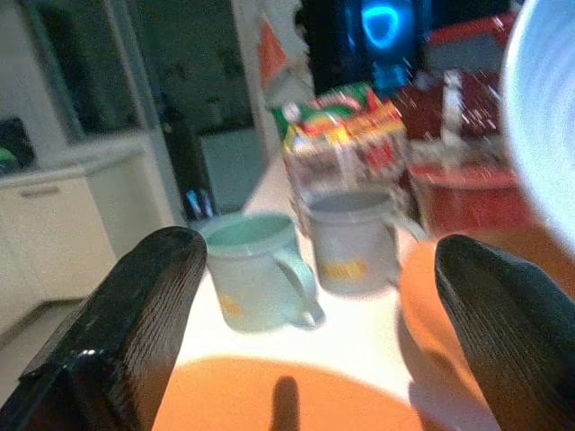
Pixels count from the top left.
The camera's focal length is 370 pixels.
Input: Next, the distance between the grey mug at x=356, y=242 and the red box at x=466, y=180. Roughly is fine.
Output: The distance separating the grey mug at x=356, y=242 and the red box at x=466, y=180 is roughly 12cm.
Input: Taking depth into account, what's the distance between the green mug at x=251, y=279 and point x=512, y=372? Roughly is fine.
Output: The estimated distance from point x=512, y=372 to the green mug at x=251, y=279 is 23cm.
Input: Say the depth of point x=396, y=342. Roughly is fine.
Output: Relative to the camera, point x=396, y=342 sits at a depth of 26cm.
